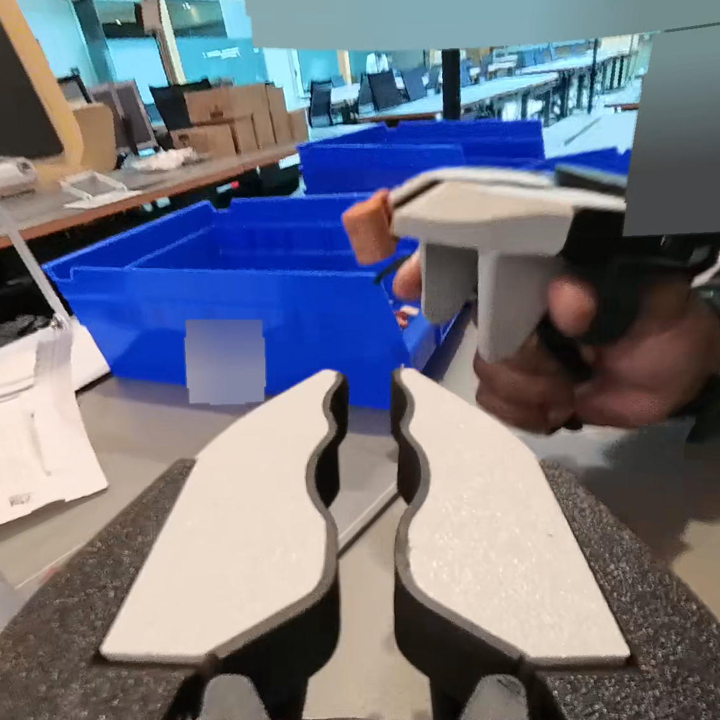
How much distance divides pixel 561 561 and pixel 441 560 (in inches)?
0.69

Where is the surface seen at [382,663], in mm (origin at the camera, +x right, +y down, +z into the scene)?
(9, 124, 194)

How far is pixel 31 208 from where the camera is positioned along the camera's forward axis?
6.069 feet

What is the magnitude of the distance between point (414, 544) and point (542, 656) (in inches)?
0.91

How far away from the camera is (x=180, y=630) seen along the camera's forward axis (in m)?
0.06

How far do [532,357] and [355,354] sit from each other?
14.2 centimetres

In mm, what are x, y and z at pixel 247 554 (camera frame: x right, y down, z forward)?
(-16, 29, 73)

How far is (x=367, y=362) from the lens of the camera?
1.110ft

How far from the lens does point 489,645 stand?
6.0cm

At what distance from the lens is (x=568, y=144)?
1.81 meters

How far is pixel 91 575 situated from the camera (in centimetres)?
7.0

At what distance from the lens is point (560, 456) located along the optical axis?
296 millimetres

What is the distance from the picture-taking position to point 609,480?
0.894ft

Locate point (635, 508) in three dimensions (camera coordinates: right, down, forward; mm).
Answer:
(141, 77, 251)

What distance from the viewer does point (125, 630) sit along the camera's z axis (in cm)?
6.2
